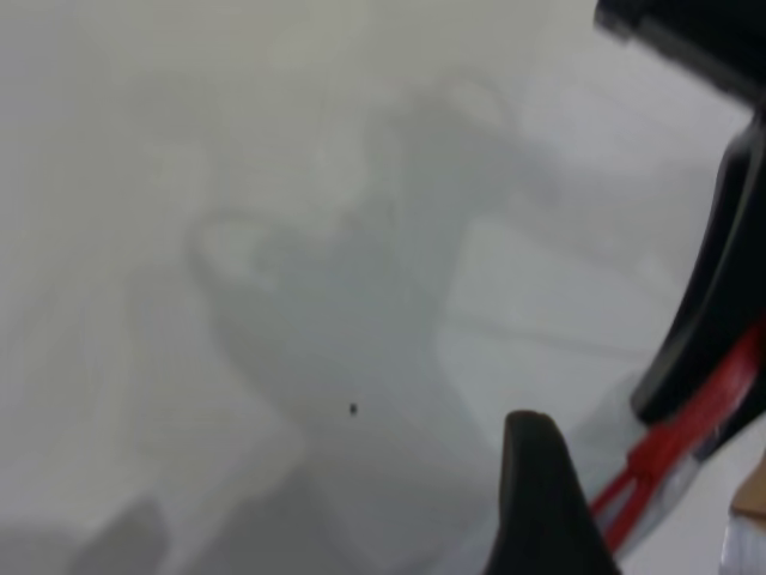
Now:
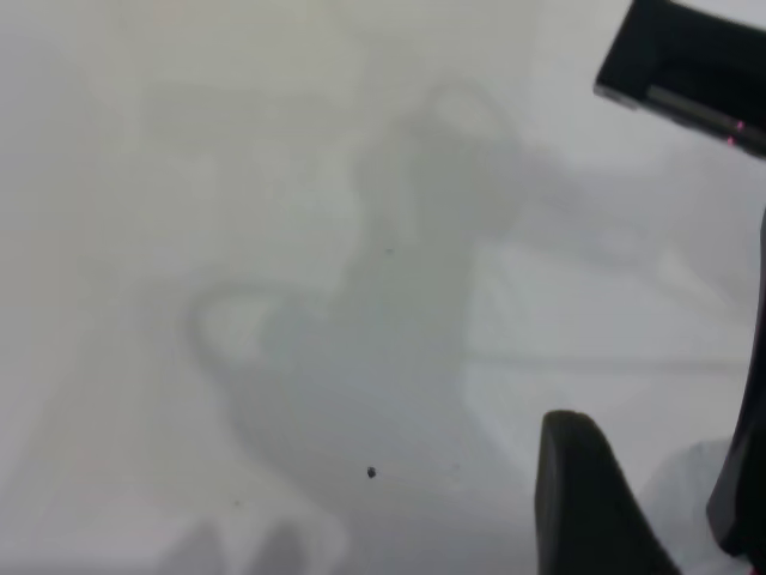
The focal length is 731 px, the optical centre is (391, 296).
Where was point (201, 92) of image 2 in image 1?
[233, 41]
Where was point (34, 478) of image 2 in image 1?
[44, 371]
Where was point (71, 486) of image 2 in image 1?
[77, 384]
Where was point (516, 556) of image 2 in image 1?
[481, 507]
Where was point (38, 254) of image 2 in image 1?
[67, 167]
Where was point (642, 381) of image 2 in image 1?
[613, 366]
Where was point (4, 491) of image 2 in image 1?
[14, 379]
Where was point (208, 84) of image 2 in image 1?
[240, 34]
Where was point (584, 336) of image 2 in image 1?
[565, 318]
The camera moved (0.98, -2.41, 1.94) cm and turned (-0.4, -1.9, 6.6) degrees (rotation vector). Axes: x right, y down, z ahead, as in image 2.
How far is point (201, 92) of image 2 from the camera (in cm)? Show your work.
In image 1: (233, 41)
Lens distortion: small
Corrected for the turn = (233, 41) rotated by (0.4, 1.9, -6.6) degrees = (229, 56)
Shift in y = 56 - 92 = -36 px
Pixels from centre = 56 - 296 = -240 px
Depth = (focal length * move down - pixels from centre * move ahead) / shift = (731 * (-2.41) - (-240) * 1.94) / (-36) = (-1761.71 - (-465.6)) / (-36) = -1296.11 / (-36) = 36.0 cm
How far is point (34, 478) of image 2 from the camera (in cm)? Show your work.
In image 1: (44, 371)
Lens distortion: small
Corrected for the turn = (44, 371) rotated by (0.4, 1.9, -6.6) degrees = (84, 402)
Shift in y = 402 - 478 = -76 px
Pixels from centre = 402 - 296 = 106 px
Depth = (focal length * move down - pixels from centre * move ahead) / shift = (731 * (-2.41) - 106 * 1.94) / (-76) = (-1761.71 - 205.64) / (-76) = -1967.35 / (-76) = 25.9 cm
